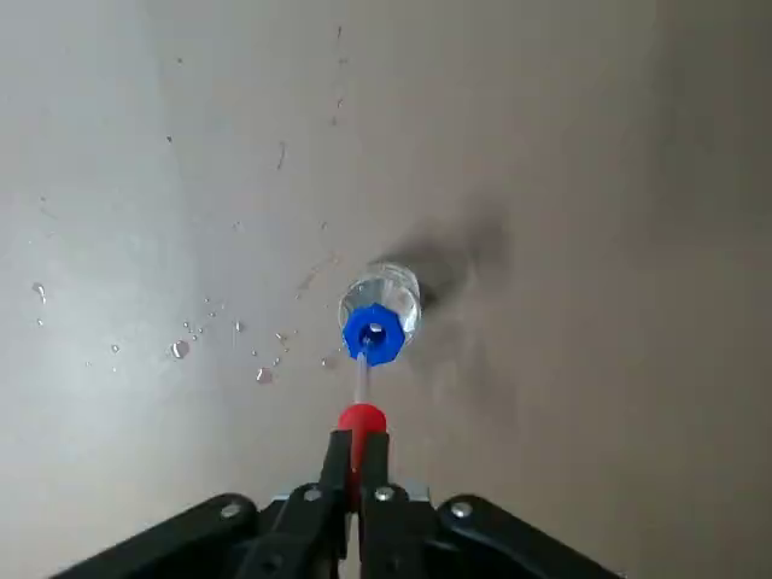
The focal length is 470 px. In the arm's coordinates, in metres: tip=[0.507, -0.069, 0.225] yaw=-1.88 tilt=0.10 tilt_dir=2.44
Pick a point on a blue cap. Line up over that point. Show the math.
Blue cap: pixel (373, 333)
Spot straight below the gripper: (381, 343)
Offset right in the image: about -0.006 m
Offset up in the image: about 0.004 m
Image right, in the arm's axes = (cos(yaw), sin(yaw)) = (cos(-1.88), sin(-1.88)) = (-0.304, -0.953)
Image up, in the arm's axes = (-sin(yaw), cos(yaw)) = (0.953, -0.304)
Move = offset right * image right + offset up * image up = -0.006 * (-0.304, -0.953) + 0.004 * (0.953, -0.304) = (0.006, 0.005) m
Goal = tip + move = (0.507, -0.069) + (0.006, 0.005) = (0.513, -0.064) m
Length of the move = sqrt(0.006^2 + 0.005^2) = 0.008 m
Lined up already (within 0.02 m)? 0.008 < 0.02, so yes
